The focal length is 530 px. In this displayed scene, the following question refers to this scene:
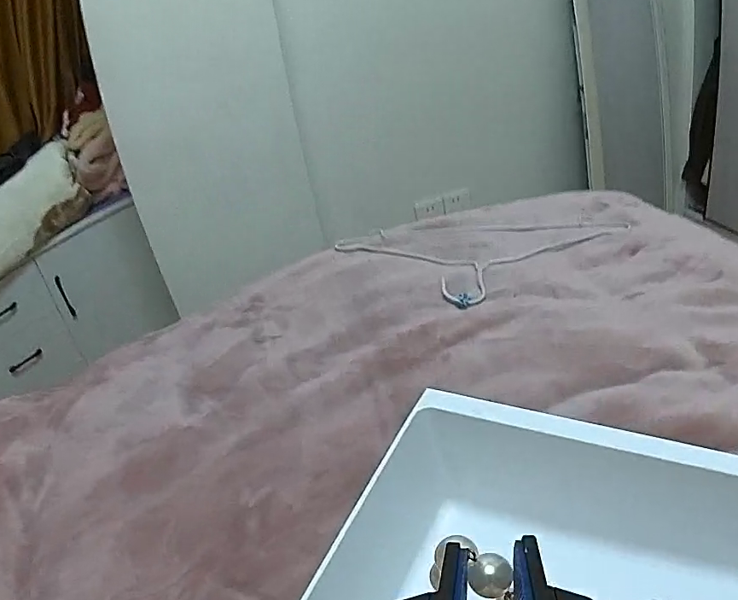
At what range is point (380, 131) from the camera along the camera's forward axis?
1247 millimetres

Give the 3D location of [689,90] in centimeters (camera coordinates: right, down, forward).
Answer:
(104.7, -81.5, 150.0)

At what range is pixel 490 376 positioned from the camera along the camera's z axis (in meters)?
0.445

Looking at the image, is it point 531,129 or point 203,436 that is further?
point 531,129

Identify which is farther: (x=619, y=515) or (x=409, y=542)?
(x=409, y=542)

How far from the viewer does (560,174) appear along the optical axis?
1503mm

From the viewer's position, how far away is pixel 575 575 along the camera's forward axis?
283mm

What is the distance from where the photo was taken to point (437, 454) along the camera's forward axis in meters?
0.327

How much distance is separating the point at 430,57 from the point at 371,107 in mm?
198

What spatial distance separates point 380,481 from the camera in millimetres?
275

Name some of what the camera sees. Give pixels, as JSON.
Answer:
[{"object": "white necklace", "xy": [476, 265]}]

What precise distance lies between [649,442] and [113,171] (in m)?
1.460

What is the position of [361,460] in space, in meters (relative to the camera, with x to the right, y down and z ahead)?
(-0.008, 0.126, 0.405)

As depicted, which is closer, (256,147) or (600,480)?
(600,480)

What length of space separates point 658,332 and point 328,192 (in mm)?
940

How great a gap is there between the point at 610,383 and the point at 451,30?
110.0cm

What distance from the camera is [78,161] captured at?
127.0 centimetres

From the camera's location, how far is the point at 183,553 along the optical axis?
35.9 centimetres
